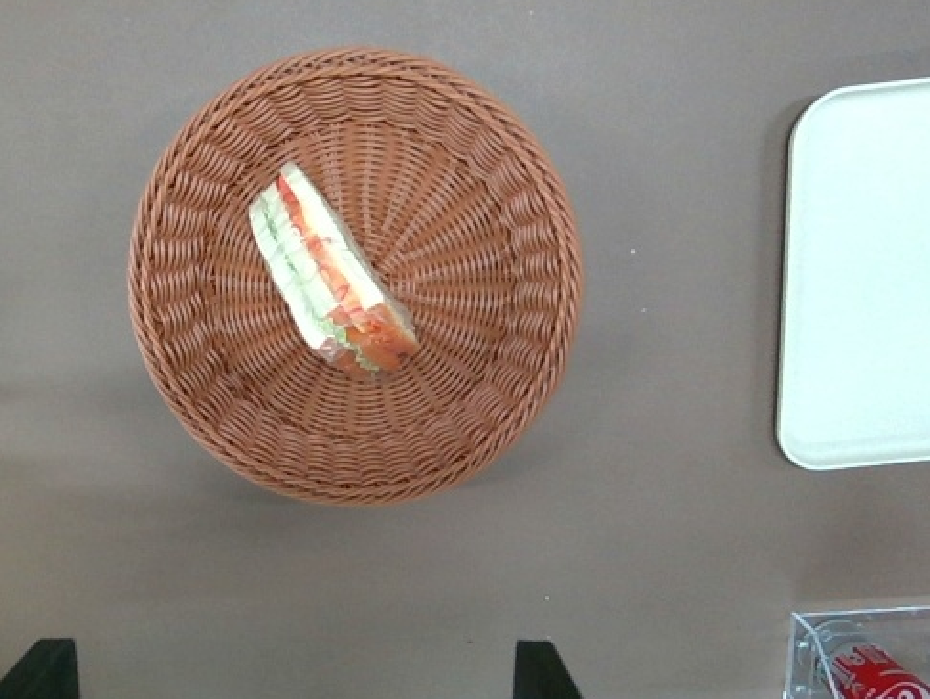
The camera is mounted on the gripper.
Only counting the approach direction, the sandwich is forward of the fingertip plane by 27.6 cm.
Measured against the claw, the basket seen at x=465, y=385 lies right.
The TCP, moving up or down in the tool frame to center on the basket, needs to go 1.1 cm up.
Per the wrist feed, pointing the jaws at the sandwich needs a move up.
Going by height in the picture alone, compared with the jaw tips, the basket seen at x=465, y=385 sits higher.
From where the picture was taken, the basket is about 53.1 cm away.
